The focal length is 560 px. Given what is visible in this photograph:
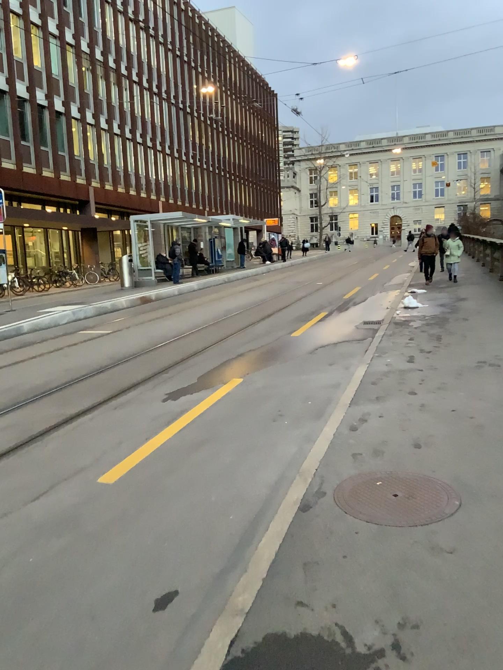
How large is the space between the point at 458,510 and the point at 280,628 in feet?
4.41

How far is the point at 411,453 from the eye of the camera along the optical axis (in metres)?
4.00

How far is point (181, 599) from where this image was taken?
2672 mm

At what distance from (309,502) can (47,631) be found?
1.58 meters

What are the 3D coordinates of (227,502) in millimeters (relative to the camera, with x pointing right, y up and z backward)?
(-147, -1146, -3654)

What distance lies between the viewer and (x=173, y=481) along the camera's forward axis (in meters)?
4.05

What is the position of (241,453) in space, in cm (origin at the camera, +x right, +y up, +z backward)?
(-8, -101, -450)

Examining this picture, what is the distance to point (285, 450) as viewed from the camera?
14.6 ft

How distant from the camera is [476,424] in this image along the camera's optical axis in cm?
438

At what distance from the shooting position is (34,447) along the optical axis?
483cm

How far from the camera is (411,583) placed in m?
2.52

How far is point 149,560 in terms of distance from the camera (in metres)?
3.04

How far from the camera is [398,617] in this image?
2307 mm

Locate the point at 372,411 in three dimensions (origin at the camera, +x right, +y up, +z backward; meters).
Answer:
(1.08, -0.74, -4.97)

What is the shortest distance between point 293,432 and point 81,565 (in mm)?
2253

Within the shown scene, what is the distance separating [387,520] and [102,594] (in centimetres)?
155
